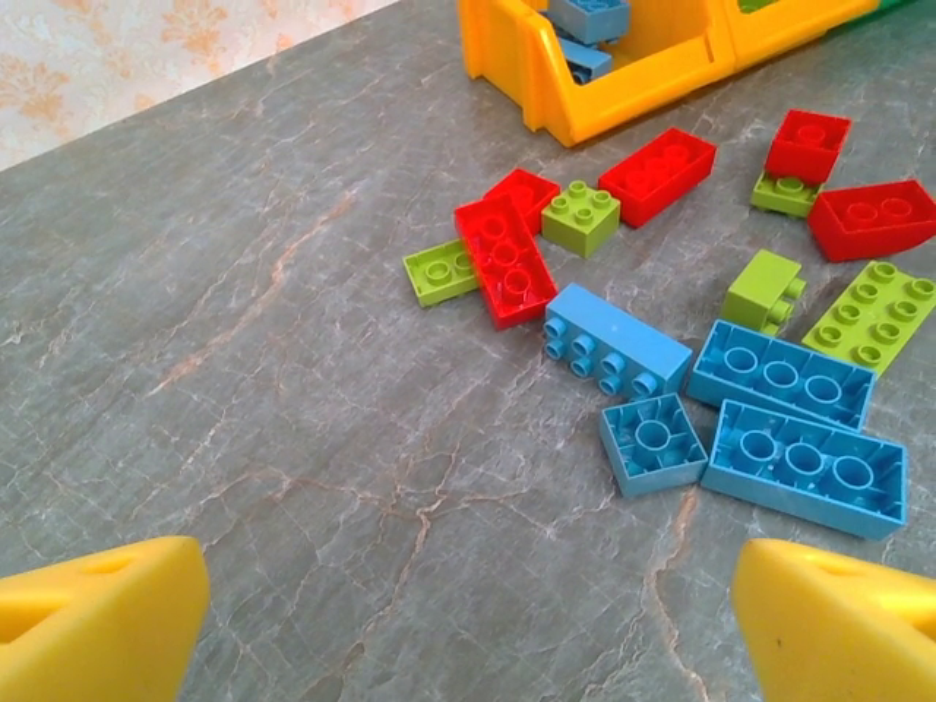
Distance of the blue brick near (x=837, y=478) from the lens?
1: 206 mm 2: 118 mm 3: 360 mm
1
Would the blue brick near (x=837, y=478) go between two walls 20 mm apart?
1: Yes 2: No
2
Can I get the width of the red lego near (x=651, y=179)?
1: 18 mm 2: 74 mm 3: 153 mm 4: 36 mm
4
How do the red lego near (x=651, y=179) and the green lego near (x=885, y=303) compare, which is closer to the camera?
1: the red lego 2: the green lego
2
